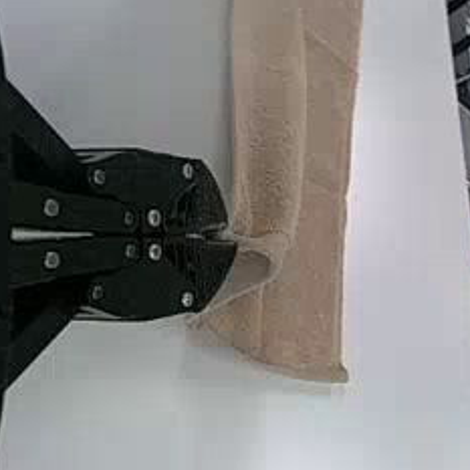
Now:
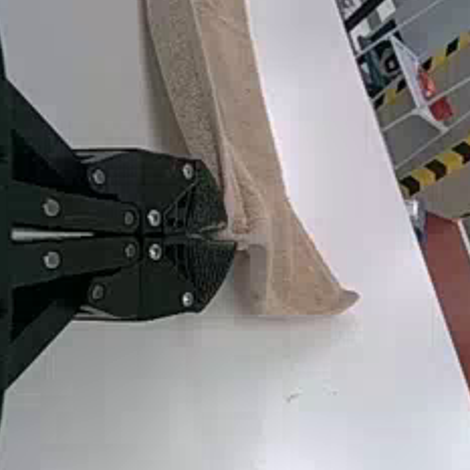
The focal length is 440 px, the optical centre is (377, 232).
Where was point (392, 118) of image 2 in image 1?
out of view
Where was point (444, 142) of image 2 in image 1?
out of view
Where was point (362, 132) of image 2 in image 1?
[447, 216]
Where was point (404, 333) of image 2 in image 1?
out of view
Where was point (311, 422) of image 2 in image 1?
out of view
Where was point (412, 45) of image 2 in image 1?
out of view
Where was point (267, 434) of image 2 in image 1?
out of view
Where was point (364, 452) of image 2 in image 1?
out of view
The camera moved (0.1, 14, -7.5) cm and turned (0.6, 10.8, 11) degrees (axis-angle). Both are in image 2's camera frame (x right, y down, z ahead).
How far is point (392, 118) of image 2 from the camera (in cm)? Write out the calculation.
In image 1: out of view, so can't triangulate
Depth by eye ≈ 273.6 cm
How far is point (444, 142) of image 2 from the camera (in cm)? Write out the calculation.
In image 1: out of view, so can't triangulate
Depth by eye ≈ 246.2 cm
